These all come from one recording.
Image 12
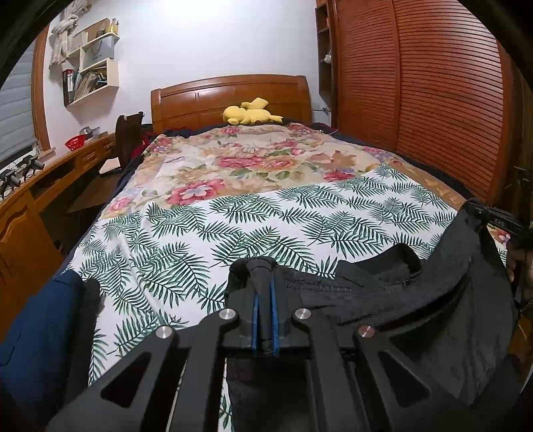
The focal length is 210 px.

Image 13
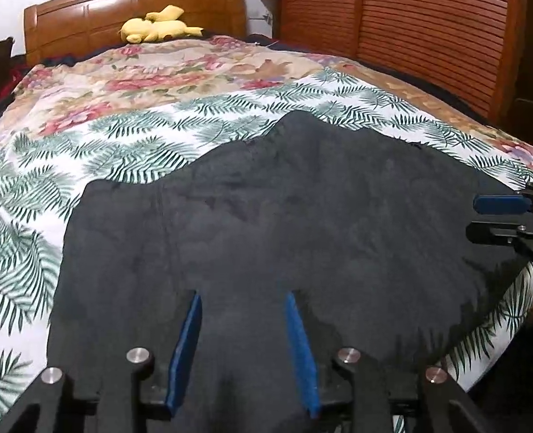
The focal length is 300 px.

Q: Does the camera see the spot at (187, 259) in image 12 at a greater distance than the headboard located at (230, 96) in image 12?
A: No.
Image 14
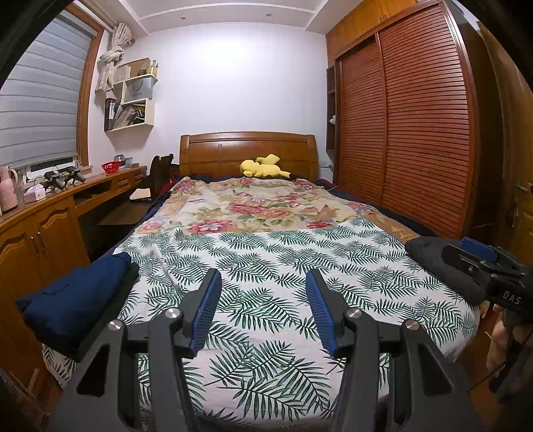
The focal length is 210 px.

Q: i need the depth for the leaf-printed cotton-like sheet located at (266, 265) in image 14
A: 0.654 metres.
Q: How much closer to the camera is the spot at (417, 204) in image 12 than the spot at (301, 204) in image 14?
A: 0.811 metres.
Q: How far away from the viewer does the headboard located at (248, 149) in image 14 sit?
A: 2.057 metres.
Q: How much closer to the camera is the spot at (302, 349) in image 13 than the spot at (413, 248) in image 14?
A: 0.521 metres.
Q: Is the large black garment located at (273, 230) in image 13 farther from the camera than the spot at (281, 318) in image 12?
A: Yes.
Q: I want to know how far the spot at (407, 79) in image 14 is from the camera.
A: 0.784 metres.
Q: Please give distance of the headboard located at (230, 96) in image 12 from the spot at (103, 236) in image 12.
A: 1.594 metres.
